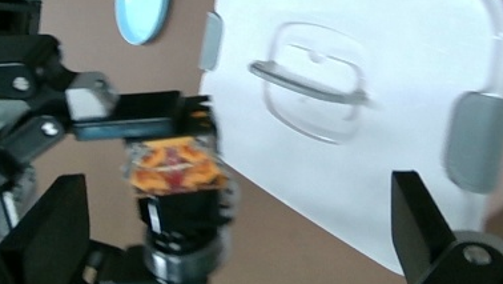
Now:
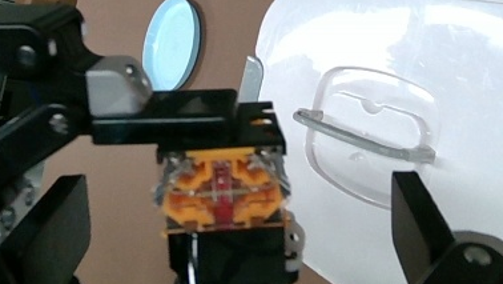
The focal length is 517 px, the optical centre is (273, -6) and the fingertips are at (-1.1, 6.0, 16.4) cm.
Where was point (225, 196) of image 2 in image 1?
[175, 170]
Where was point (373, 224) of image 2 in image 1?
[317, 155]
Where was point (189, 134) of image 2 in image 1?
[146, 129]
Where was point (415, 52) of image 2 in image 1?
[351, 9]
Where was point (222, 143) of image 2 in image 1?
[169, 134]
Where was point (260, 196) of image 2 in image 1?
[200, 168]
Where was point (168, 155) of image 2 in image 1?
[131, 144]
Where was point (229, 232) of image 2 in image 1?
[180, 194]
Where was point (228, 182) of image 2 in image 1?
[176, 160]
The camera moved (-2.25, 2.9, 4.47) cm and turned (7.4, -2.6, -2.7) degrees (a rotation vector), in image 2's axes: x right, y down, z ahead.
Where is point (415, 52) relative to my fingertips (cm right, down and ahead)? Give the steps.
Same point in image 1: (351, 9)
Lens distortion: small
Corrected for the turn = (351, 9) rotated by (-7.4, 2.6, 2.7) degrees = (374, 81)
Parallax in x = 374 - 415 = -41 px
Pixels from centre = 374 - 273 = 101 px
Depth = (focal length * move right - pixels from centre * move ahead) / parallax = (517 * (-2.25) - 101 * 4.47) / (-41) = (-1163.25 - 451.47) / (-41) = -1614.72 / (-41) = 39.4 cm
Right of the camera = (x - centre x) * depth / focal length = (415 - 273) * 39.4 / 517 = 10.8 cm
Down from the camera = (y - centre y) * depth / focal length = (52 - (-6)) * 39.4 / 517 = 4.4 cm
Offset = (right, down, depth) - fingertips = (10.8, 4.4, 39.4) - (-1.1, 6.0, 16.4) = (11.9, -1.6, 23.0) cm
Between the fingers? no
